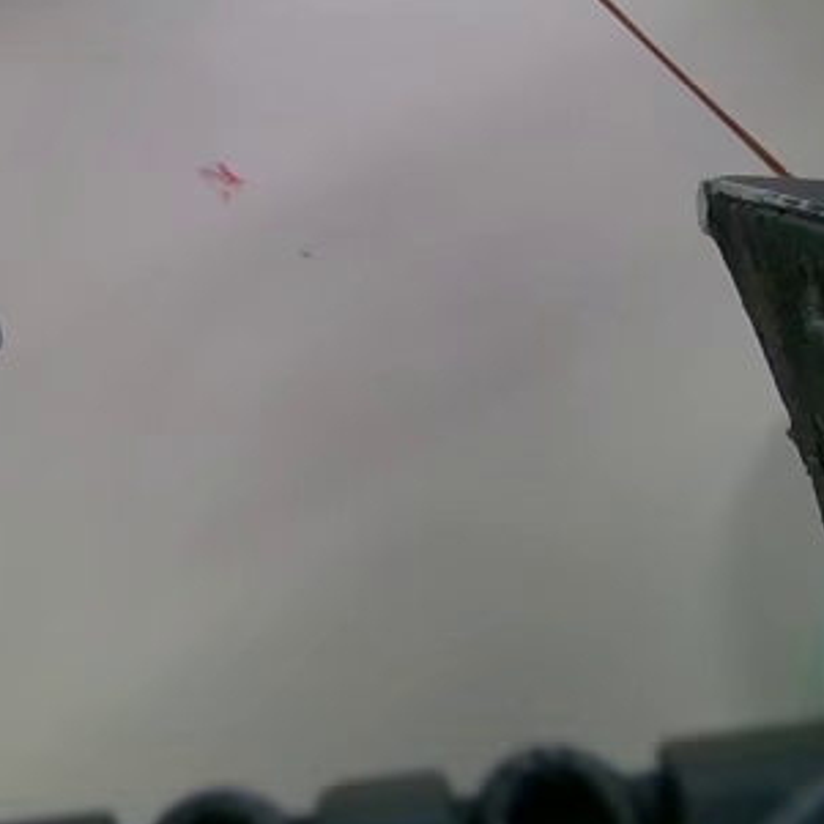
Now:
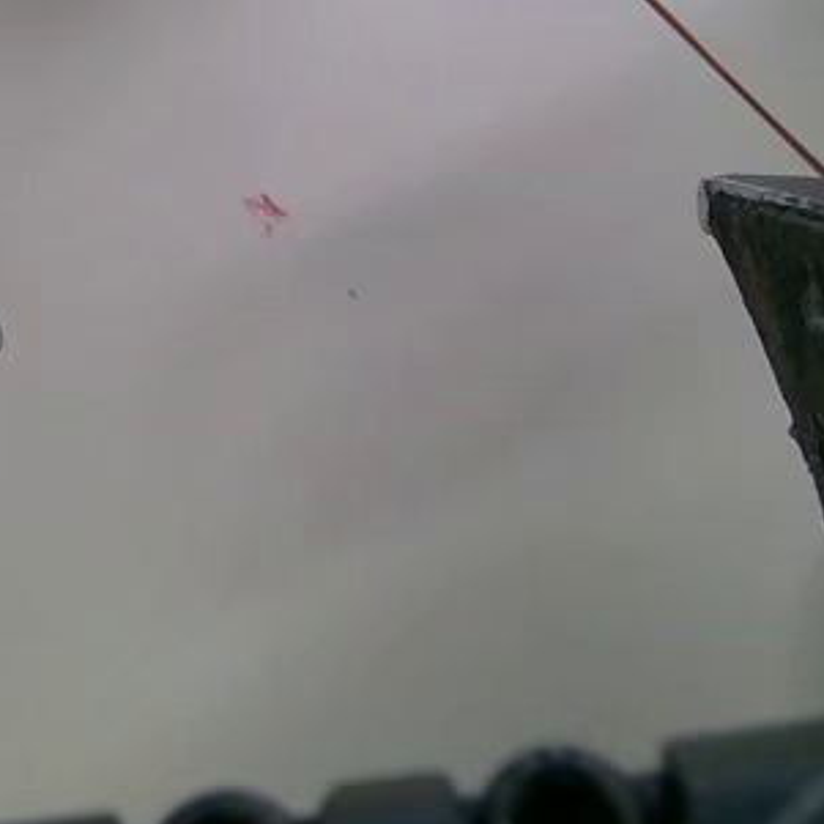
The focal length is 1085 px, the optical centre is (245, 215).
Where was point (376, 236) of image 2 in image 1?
[327, 201]
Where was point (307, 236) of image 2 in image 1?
[263, 203]
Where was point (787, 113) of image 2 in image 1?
[707, 80]
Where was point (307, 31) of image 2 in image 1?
[257, 10]
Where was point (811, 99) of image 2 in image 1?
[729, 67]
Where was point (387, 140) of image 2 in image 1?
[335, 112]
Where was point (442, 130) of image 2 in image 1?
[387, 101]
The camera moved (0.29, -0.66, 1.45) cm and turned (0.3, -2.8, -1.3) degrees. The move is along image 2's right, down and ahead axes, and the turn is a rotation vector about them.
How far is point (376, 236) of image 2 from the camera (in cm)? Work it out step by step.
In image 1: (327, 201)
Lens distortion: small
With the camera's turn undone = (327, 201) rotated by (-0.3, 2.8, 1.3) degrees = (381, 209)
Shift in y = 209 - 236 = -27 px
Pixels from centre = 209 - 215 = -6 px
Depth = (focal length · move down - pixels from centre · move ahead) / shift = (1085 · (-0.66) - (-6) · 1.45) / (-27) = (-716.1 - (-8.7)) / (-27) = -707.4 / (-27) = 26.2 cm
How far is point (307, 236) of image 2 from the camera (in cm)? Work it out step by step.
In image 1: (263, 203)
Lens distortion: small
With the camera's turn undone = (263, 203) rotated by (-0.3, 2.8, 1.3) degrees = (316, 210)
Shift in y = 210 - 236 = -26 px
Pixels from centre = 210 - 215 = -5 px
Depth = (focal length · move down - pixels from centre · move ahead) / shift = (1085 · (-0.66) - (-5) · 1.45) / (-26) = (-716.1 - (-7.25)) / (-26) = -708.85 / (-26) = 27.3 cm
